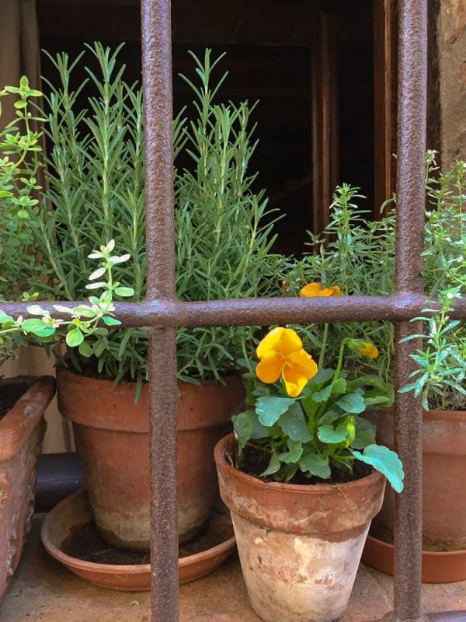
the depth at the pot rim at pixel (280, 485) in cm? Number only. 72.2
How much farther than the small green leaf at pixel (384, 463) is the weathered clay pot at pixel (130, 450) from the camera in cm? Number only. 12.8
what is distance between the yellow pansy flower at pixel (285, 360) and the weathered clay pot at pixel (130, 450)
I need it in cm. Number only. 19.1
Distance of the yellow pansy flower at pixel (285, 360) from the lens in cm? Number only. 73.4
